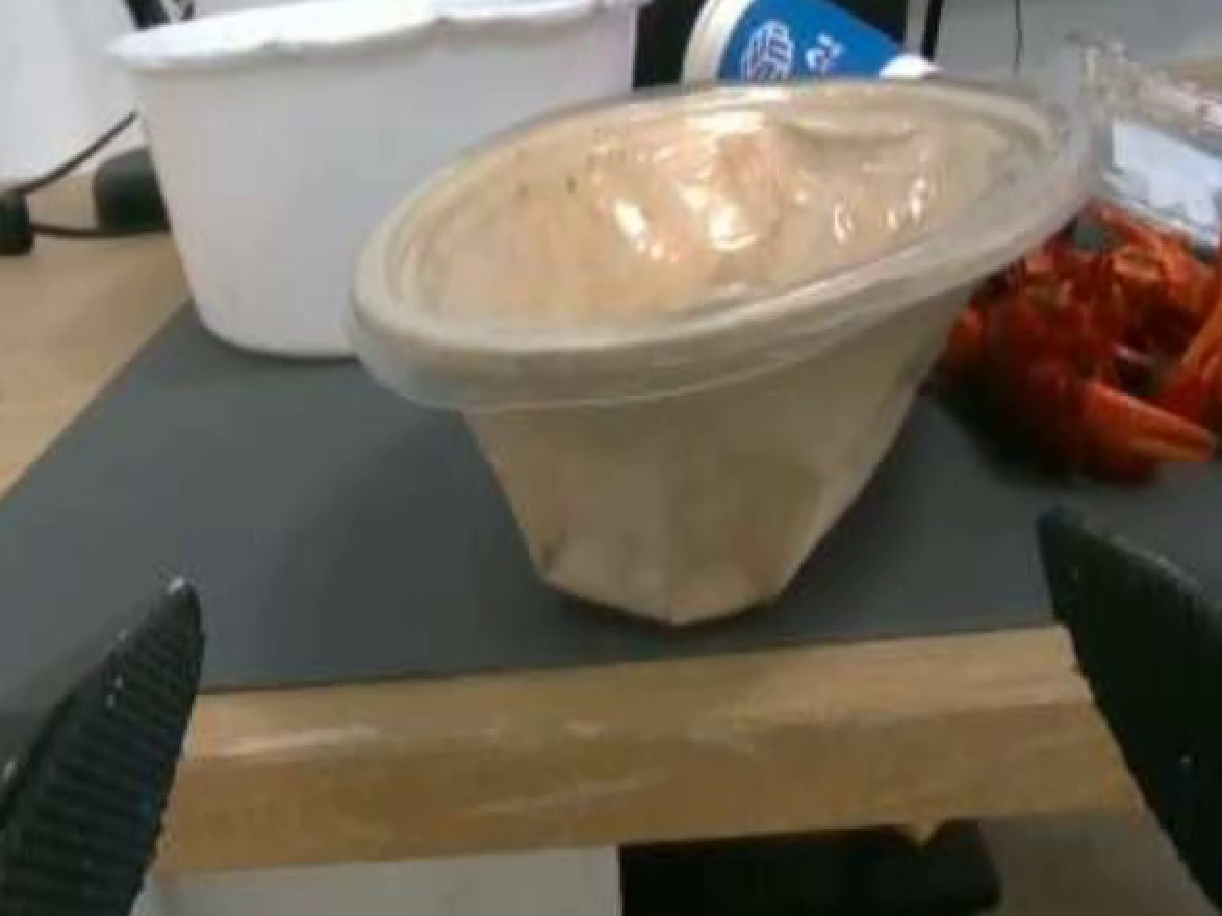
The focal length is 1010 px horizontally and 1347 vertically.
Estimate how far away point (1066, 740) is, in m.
0.19
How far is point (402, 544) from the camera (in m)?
0.27
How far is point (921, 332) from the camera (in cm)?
19.3
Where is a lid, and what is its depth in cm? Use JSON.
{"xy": [685, 236], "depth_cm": 29.6}
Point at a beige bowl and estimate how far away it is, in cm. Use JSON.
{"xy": [733, 350], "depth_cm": 15.4}
